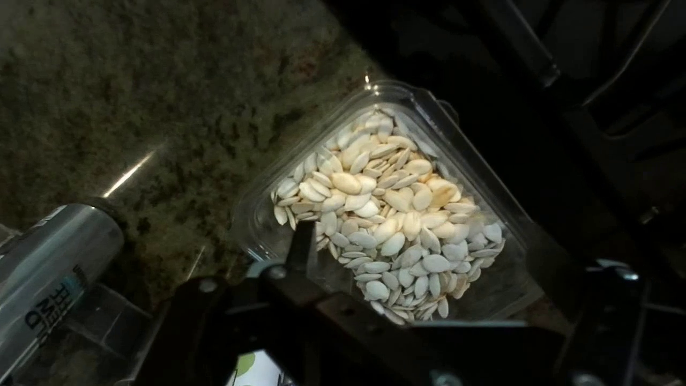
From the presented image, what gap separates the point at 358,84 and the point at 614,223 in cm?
20.9

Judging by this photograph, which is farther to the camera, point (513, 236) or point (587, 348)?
point (513, 236)

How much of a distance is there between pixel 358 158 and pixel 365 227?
0.054 m

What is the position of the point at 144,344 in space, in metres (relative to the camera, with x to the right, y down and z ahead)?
(-0.164, 0.123, 0.322)

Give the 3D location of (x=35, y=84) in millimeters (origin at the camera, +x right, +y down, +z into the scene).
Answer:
(-205, -72, 259)

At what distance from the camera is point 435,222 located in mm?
266

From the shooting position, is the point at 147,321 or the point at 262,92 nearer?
the point at 262,92

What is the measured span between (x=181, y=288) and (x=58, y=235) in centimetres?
21.3

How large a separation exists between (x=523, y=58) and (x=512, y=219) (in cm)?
10.8

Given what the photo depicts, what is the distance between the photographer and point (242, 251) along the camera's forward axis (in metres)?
0.324

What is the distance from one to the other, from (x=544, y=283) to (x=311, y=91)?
0.183m

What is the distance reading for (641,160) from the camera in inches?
10.01

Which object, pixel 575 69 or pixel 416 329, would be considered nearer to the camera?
pixel 416 329

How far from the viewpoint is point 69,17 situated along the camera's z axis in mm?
241

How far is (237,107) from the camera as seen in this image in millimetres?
268

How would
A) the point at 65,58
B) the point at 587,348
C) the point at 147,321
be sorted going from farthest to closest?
the point at 147,321 > the point at 65,58 > the point at 587,348

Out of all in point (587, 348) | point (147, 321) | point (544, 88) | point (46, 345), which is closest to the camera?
point (587, 348)

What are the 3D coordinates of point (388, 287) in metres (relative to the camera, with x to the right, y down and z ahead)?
(0.031, 0.067, 0.285)

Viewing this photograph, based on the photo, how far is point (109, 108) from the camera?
267 millimetres

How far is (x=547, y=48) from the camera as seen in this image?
0.740 feet

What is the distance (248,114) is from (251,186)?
55mm

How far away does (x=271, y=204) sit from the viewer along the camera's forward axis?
0.850 ft

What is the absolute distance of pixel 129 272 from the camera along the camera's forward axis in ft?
1.084
